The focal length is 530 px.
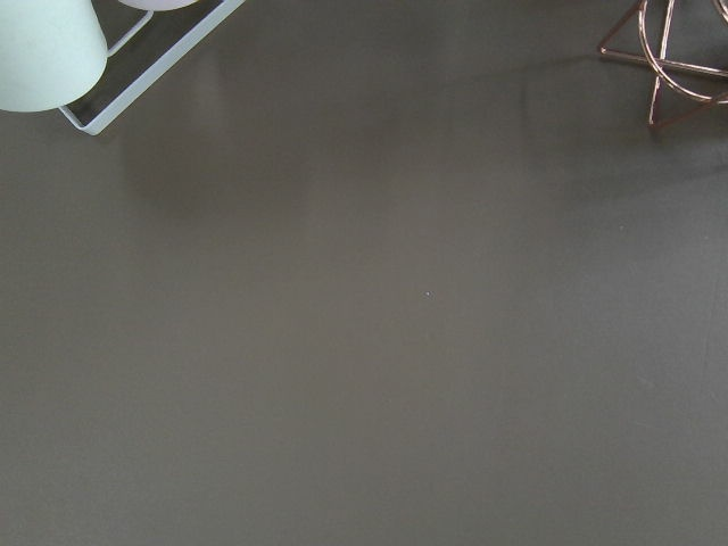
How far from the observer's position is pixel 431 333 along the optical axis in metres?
0.34

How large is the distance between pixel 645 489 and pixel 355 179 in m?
0.28

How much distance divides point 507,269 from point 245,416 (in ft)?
0.64

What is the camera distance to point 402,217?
0.34 meters

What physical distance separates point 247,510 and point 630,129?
13.81 inches

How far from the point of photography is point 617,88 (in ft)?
1.12

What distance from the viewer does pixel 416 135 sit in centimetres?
34.3

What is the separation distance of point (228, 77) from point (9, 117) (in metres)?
0.15

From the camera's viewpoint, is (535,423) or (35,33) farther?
(535,423)

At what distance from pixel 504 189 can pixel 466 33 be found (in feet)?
0.34

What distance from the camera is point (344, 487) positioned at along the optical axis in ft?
1.13

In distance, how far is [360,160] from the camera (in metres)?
0.34

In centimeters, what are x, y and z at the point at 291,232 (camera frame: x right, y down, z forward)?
(-4.7, -2.8, 34.3)

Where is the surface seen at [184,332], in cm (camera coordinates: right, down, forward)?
(-11.7, 3.7, 34.4)

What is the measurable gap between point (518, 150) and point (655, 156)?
8.9 cm

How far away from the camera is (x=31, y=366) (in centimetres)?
34.5

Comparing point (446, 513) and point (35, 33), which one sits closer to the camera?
point (35, 33)

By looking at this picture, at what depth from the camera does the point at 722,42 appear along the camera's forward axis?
0.34 metres

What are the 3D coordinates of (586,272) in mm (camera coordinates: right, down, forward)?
(144, -2, 343)

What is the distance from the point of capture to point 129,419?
34.5 centimetres
